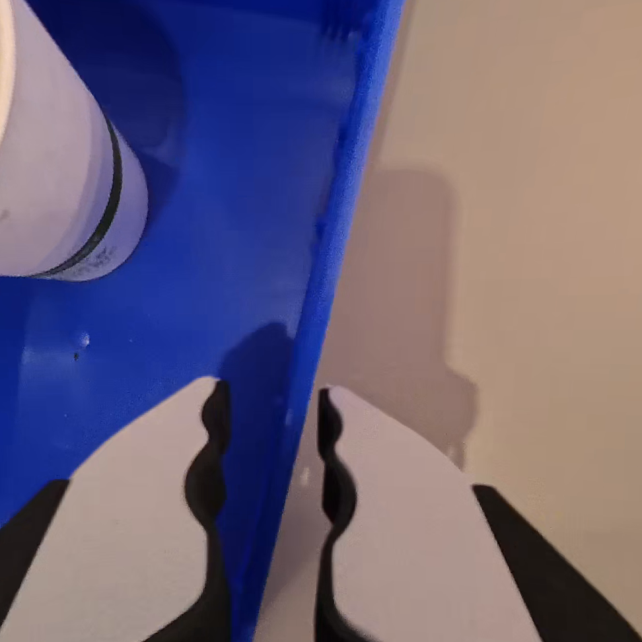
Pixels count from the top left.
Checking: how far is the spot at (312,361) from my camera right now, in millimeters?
125 millimeters
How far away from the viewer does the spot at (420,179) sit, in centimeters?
21.7 centimeters
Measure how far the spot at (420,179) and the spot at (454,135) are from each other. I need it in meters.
0.019 meters
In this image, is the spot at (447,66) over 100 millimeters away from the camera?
yes
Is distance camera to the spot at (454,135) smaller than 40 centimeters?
yes
